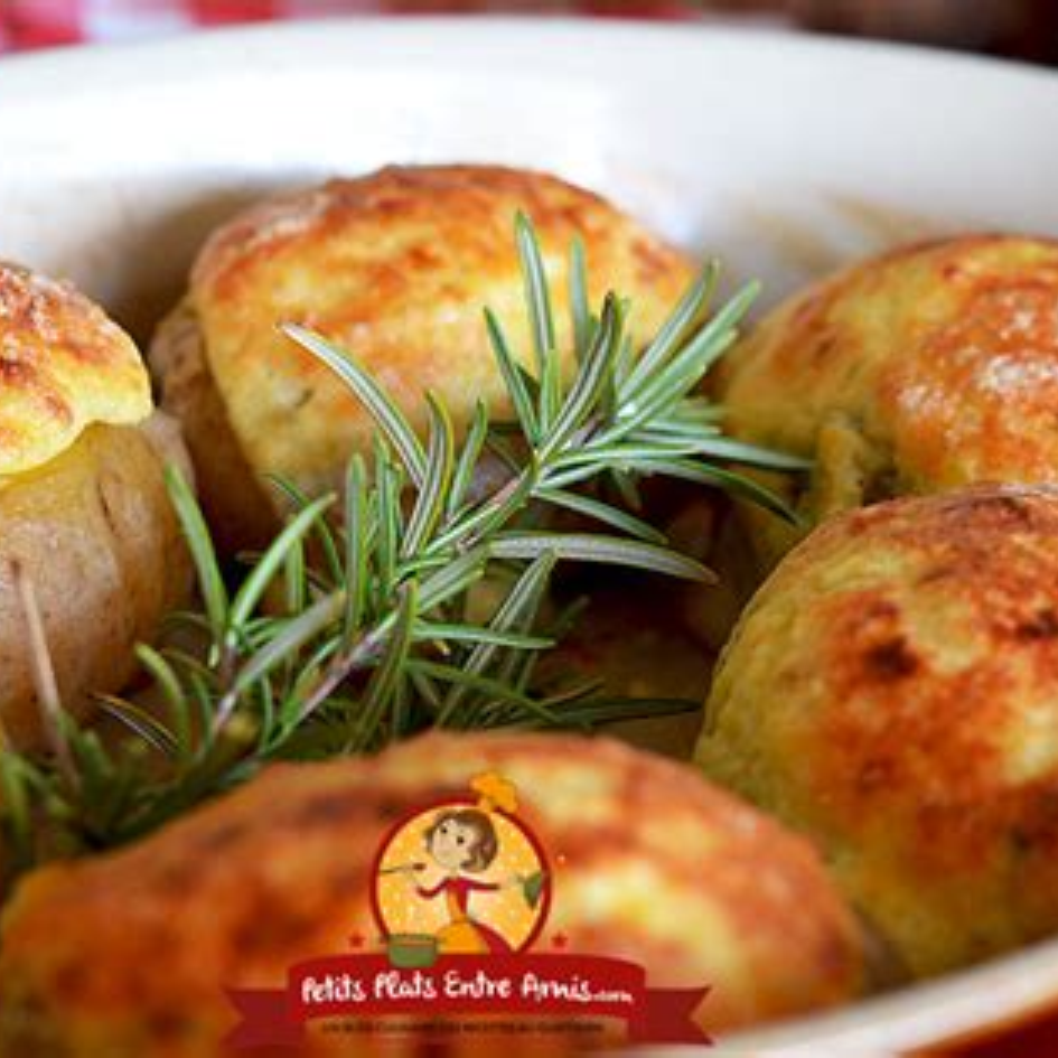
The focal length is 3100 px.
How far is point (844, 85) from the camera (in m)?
0.462
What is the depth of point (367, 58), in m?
0.457
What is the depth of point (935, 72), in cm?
46.0
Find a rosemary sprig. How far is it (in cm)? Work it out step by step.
Pixel: (414, 572)
Edges: (18, 848), (750, 297)
Span in pixels = √((750 − 18)² + (848 − 297)²) = 916 px
True span ≈ 10.0 cm
Distance = focal length × true span ÷ span in pixels = 3100 × 10.0 ÷ 916 = 33.8 cm
